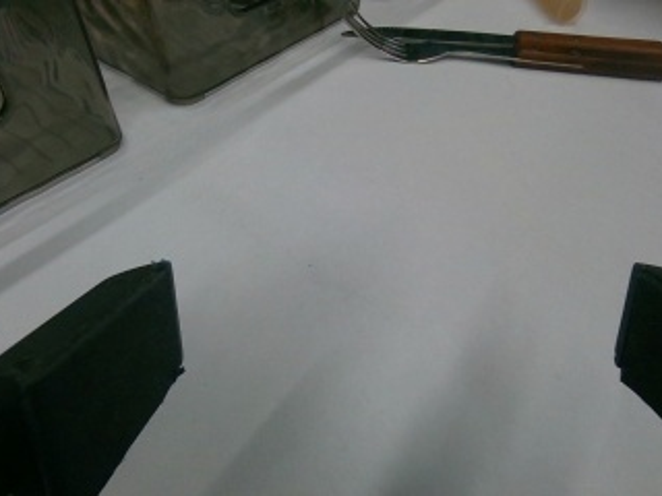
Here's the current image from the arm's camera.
range to the spot at pixel x=507, y=83: 9.8 inches
farther from camera (the spot at pixel x=410, y=48 vs the spot at pixel x=286, y=112): the spot at pixel x=410, y=48
closer one (the spot at pixel x=100, y=443, the spot at pixel x=321, y=226): the spot at pixel x=100, y=443
the spot at pixel x=429, y=251 depth (from camera): 6.6 inches
the spot at pixel x=329, y=422 camera range: 5.0 inches
